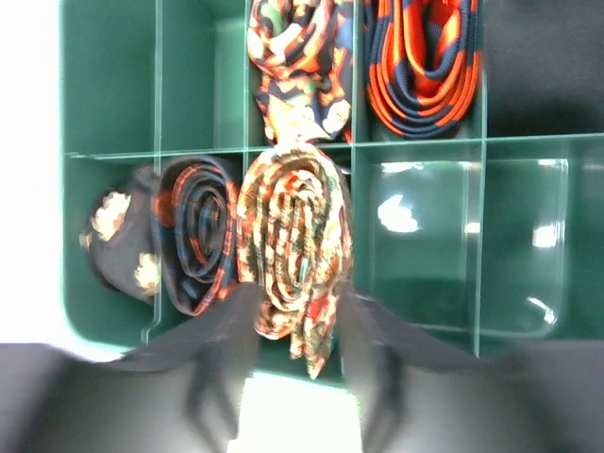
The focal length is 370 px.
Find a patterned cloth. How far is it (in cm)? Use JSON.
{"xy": [294, 240], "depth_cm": 21.5}
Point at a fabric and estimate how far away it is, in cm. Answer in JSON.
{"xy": [298, 38], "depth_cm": 18.5}
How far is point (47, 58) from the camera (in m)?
0.340
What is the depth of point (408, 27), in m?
0.172
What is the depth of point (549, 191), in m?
0.211
